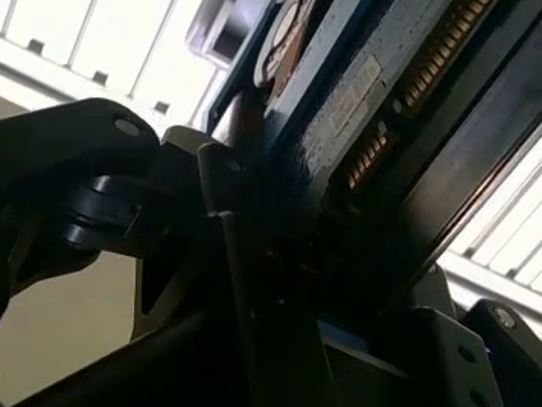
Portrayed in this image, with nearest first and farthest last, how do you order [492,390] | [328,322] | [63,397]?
[63,397] < [492,390] < [328,322]

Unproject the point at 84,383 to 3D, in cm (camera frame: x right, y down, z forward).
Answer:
(-2.2, 2.1, 7.1)

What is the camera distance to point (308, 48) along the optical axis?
14.5cm

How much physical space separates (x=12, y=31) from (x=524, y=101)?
32.3 centimetres

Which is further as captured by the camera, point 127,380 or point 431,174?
point 431,174

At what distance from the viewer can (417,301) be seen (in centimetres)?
11.9

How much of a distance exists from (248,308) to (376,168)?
0.042 metres

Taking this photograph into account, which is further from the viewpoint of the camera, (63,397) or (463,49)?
(463,49)

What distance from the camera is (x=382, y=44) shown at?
116mm

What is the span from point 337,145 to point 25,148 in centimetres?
5.7

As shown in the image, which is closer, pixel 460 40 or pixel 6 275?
pixel 6 275

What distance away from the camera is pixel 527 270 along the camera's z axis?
43.5 centimetres

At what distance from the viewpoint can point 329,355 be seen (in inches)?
3.75

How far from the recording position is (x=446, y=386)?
0.089 meters

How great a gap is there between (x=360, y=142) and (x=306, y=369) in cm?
4.9

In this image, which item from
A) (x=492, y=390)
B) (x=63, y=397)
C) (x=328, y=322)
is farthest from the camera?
(x=328, y=322)

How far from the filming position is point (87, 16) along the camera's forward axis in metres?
0.340

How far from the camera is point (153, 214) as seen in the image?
0.109 m

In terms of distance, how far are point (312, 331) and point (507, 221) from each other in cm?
36.4

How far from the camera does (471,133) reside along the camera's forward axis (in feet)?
0.332

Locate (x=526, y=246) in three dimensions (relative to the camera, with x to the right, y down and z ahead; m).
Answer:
(0.180, 0.030, 0.425)

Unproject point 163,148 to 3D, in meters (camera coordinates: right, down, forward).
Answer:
(-0.021, -0.011, 0.121)

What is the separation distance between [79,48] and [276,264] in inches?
11.66
